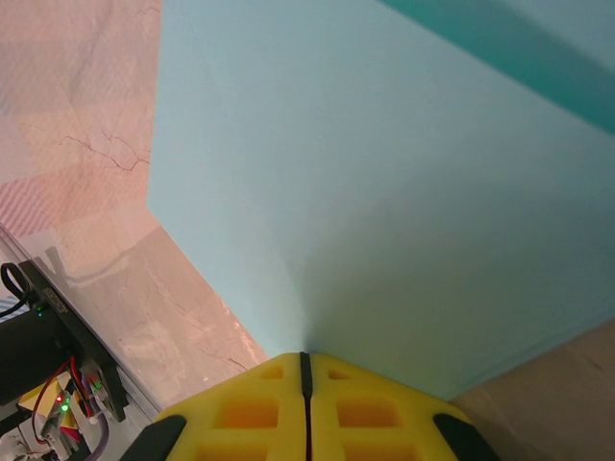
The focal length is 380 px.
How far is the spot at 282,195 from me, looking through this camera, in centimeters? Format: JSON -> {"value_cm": 7.8}
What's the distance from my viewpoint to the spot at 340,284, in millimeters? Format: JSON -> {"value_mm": 76}
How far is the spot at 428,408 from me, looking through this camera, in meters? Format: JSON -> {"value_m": 0.063}
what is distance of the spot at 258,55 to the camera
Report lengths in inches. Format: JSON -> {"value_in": 2.7}
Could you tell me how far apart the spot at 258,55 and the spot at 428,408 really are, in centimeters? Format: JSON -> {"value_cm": 6.9}
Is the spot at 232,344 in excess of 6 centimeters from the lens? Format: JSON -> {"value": true}
